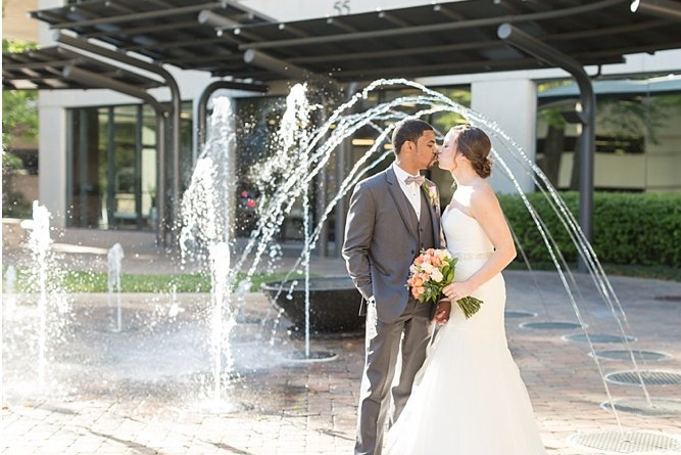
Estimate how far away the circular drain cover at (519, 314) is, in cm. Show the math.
Edge pixels: (504, 314), (537, 314)
Real size ~ 40.4 cm
Size in the image = 537 - 504 = 33 px
Focal length ~ 1000 px
Distance = focal length * real size / size in the image = 1000 * 40.4 / 33 = 1224.2 cm
